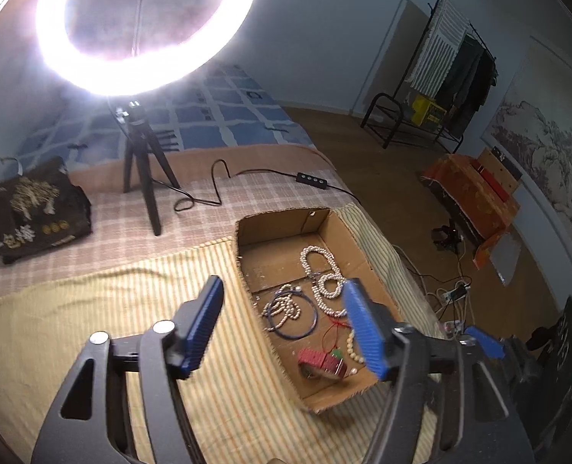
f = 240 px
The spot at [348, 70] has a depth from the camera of 156.6 cm.
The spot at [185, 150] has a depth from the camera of 47.7 cm.
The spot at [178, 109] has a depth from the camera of 63.6 cm.
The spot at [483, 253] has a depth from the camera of 109.8 cm.
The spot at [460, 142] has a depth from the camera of 217.2 cm.
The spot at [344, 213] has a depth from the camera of 47.0 cm.
